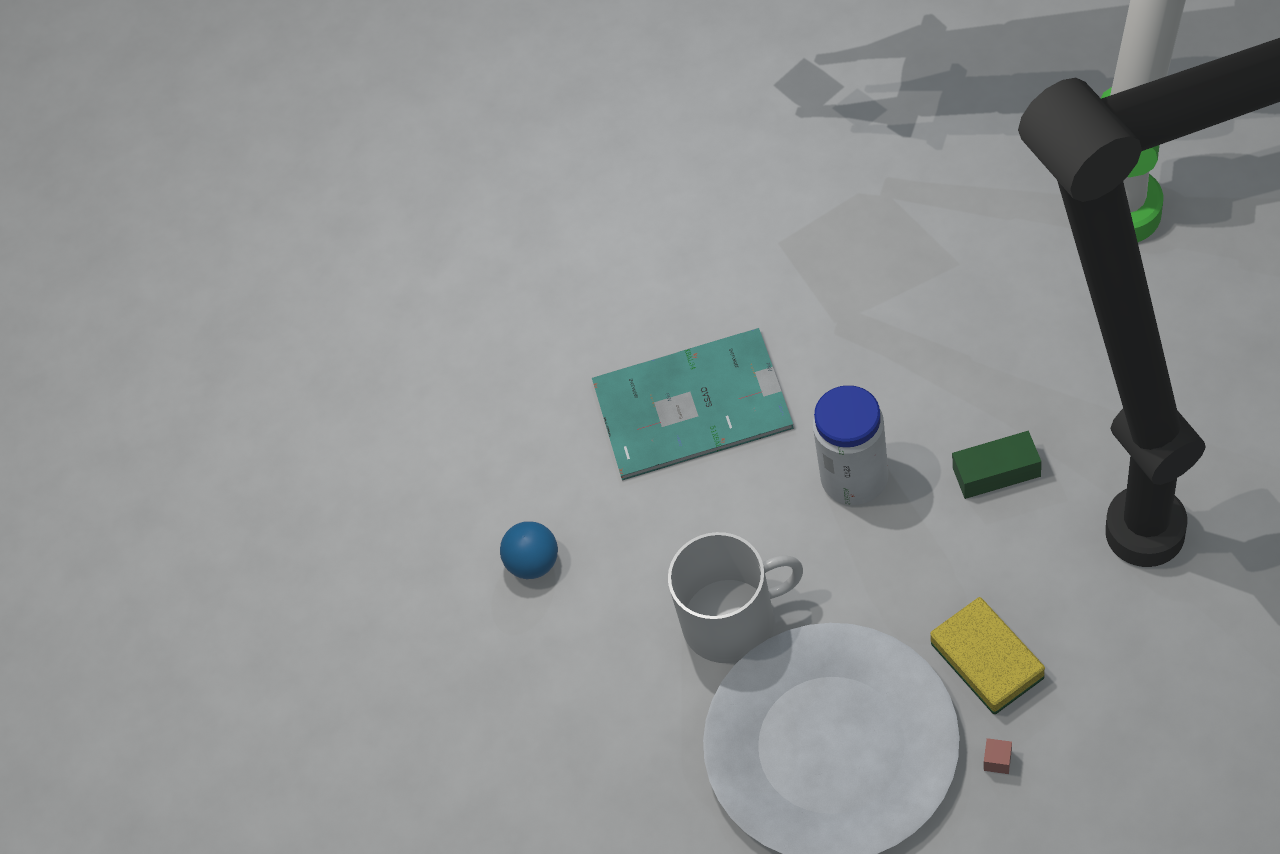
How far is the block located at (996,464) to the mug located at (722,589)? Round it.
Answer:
As the crow flies, the block located at (996,464) to the mug located at (722,589) is 0.3 metres.
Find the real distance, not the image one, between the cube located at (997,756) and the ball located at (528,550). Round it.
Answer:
From the cube located at (997,756) to the ball located at (528,550) it is 0.5 metres.
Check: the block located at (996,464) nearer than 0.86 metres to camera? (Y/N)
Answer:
N
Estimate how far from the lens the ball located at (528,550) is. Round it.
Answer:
The camera sees the ball located at (528,550) at a depth of 2.0 metres.
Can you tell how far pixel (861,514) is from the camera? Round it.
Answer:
Seen from the camera, pixel (861,514) lies at a depth of 2.0 metres.
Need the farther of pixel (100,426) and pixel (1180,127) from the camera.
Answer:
In terms of distance to the camera, between pixel (100,426) and pixel (1180,127) the larger belongs to pixel (100,426).
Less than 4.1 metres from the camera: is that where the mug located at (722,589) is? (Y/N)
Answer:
Y
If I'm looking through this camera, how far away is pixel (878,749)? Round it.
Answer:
Pixel (878,749) is at a depth of 1.9 metres.
